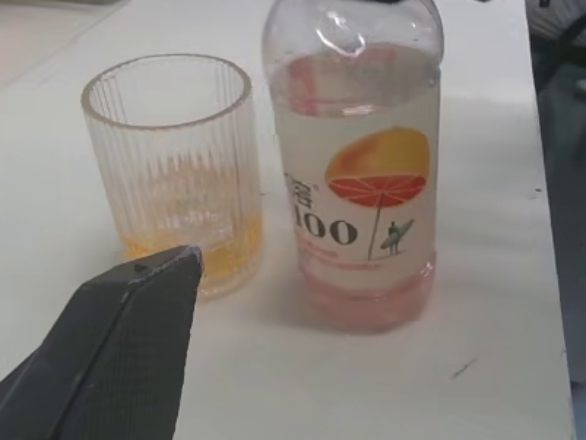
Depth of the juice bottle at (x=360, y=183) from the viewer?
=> 20 cm
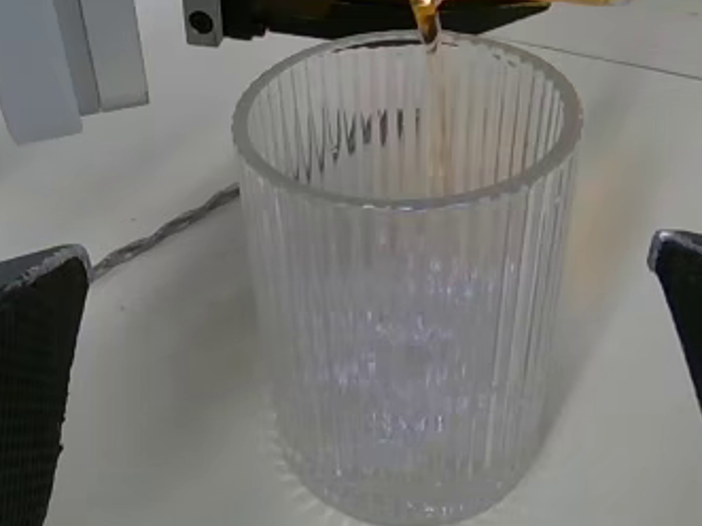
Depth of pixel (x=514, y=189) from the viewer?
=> 15 cm
